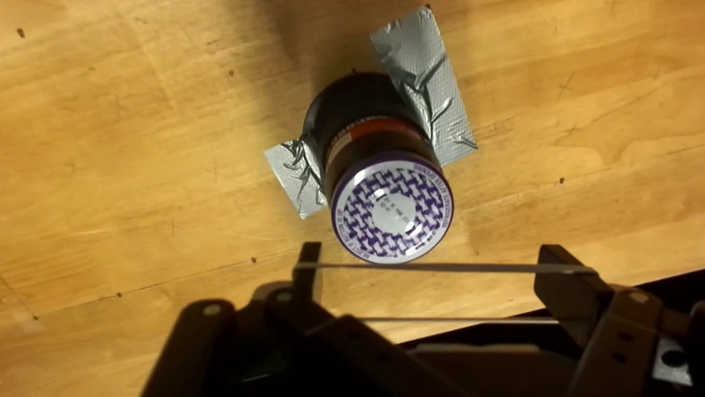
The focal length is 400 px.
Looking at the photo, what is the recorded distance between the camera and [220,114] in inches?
12.39

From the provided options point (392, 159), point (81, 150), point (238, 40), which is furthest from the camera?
point (81, 150)

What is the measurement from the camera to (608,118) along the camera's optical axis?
1.111 ft

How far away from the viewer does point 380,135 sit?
0.22 meters

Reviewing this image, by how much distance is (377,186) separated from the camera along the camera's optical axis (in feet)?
0.67

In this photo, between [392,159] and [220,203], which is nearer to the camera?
[392,159]

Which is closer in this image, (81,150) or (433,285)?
(81,150)

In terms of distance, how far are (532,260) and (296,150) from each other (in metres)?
0.26

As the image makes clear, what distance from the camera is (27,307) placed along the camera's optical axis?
388 mm

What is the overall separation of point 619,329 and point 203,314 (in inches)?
3.83

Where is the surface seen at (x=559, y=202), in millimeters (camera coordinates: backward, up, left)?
(-373, -1, -190)

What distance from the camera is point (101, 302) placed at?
39.0 centimetres

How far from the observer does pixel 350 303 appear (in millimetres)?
414

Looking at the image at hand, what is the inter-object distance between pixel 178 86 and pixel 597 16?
0.32 metres

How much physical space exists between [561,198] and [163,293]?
385 mm

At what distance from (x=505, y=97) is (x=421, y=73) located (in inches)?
2.89

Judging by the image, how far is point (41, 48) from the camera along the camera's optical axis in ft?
0.93

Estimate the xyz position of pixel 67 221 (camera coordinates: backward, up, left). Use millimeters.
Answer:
(-349, -18, 247)

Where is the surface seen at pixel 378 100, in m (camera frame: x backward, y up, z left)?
(-0.266, 0.066, -0.016)

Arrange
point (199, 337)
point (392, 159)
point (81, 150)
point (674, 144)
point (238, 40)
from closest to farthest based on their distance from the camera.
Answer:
1. point (199, 337)
2. point (392, 159)
3. point (238, 40)
4. point (81, 150)
5. point (674, 144)

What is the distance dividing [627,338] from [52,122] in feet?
1.23

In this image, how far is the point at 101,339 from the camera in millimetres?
411
